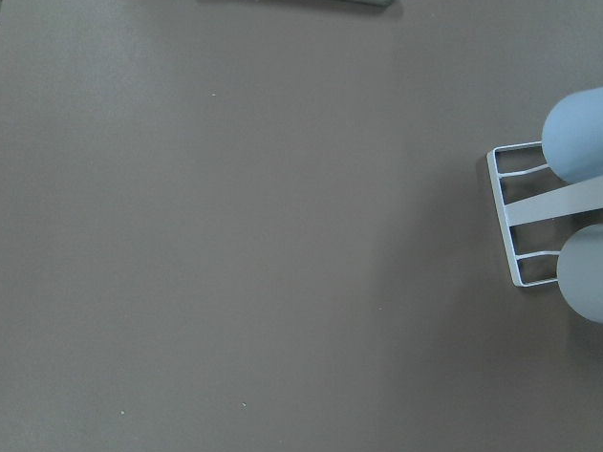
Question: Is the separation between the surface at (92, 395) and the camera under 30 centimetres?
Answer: no

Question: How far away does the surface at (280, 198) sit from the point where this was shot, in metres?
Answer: 0.421 metres

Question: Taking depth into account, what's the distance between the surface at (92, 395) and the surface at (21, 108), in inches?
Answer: 10.9 inches

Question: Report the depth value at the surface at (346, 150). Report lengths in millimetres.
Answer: 429 millimetres

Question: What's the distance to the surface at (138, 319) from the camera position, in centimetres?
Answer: 40.3 centimetres

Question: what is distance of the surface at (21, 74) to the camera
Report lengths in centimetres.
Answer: 42.7 centimetres

